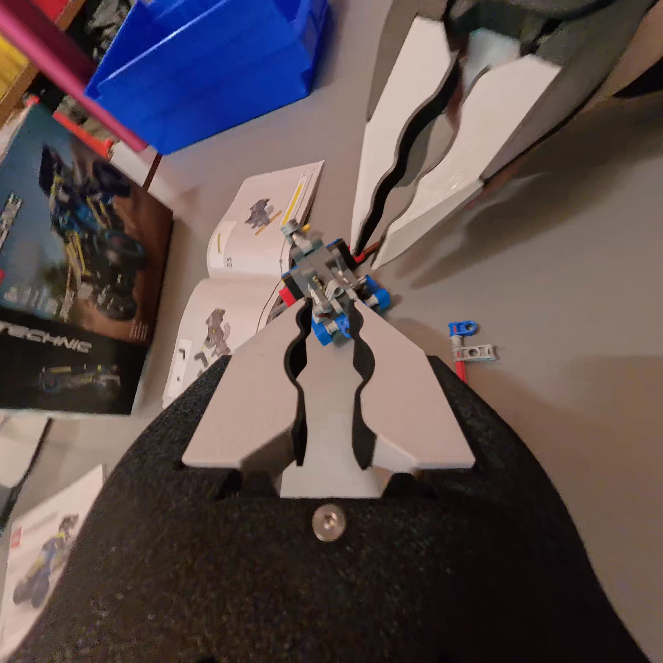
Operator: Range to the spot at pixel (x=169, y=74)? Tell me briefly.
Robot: 13 in or so.
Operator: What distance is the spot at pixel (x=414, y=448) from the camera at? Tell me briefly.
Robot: About 3 in from the camera.
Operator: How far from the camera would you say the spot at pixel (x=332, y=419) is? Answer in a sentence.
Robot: The camera is 8 in from the spot at pixel (x=332, y=419).
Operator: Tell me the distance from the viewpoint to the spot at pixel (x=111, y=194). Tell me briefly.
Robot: Around 11 in.
